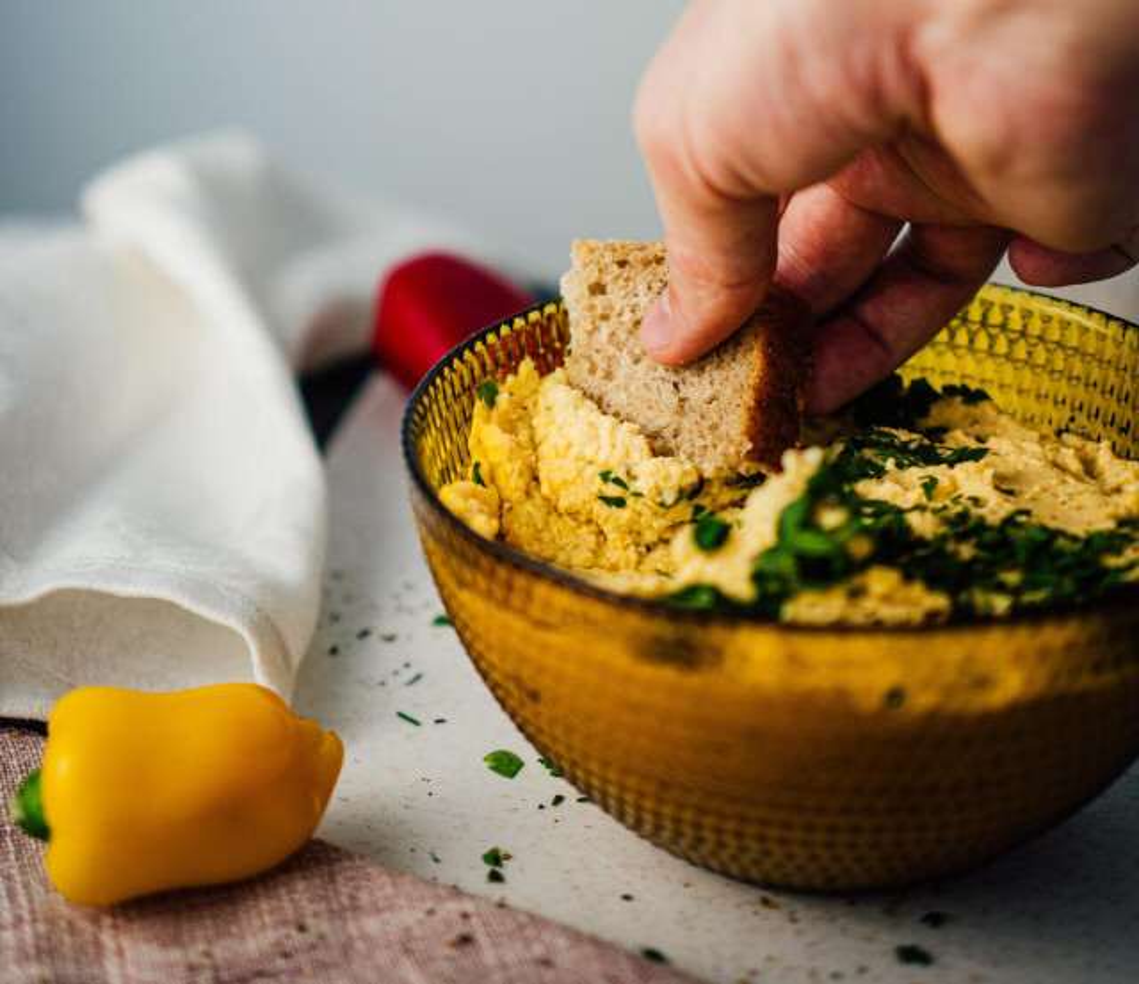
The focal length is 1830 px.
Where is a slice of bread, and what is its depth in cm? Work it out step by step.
Pixel: (702, 390)
Opposite edges: (563, 287), (798, 433)
Apparent size = sqrt((798 - 563)**2 + (433 - 287)**2) = 277 px
True size ~ 5.8 cm
Distance = focal length * true size / apparent size = 1830 * 5.8 / 277 = 38.3 cm
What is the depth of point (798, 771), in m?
0.306
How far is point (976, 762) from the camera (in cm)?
30.4
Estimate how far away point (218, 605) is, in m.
0.409
